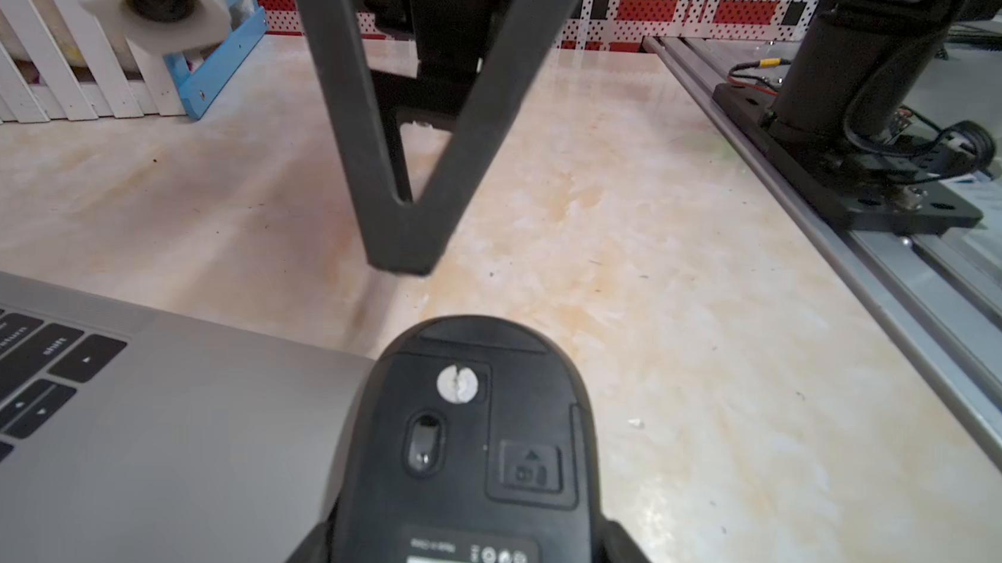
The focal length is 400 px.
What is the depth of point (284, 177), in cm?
23.6
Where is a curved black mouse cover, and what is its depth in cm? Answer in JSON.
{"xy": [465, 557], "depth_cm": 7.4}
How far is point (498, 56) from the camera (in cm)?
7.3
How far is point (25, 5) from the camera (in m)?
0.247
